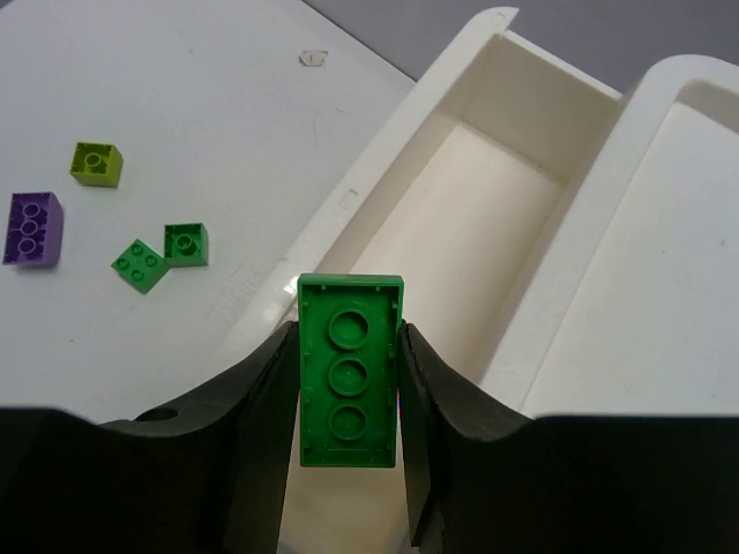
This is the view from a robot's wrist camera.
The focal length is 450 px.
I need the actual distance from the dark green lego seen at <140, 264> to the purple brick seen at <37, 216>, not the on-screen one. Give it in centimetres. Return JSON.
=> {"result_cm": 9.7}
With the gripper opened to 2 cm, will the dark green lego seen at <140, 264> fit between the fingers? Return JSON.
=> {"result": false}
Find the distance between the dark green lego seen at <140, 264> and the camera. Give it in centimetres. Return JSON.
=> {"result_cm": 37.6}
